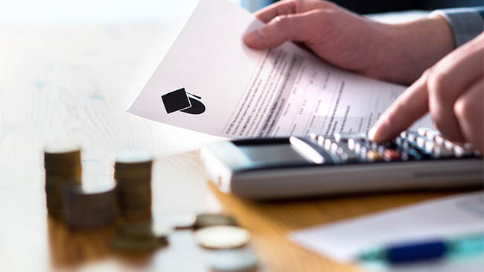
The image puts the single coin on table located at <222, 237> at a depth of 16.9 inches.
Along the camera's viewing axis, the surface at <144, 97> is 25.0 inches out.
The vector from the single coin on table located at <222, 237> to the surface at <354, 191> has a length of 3.4 inches.
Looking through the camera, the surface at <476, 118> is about 19.4 inches away.
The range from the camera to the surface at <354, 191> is 19.0 inches.
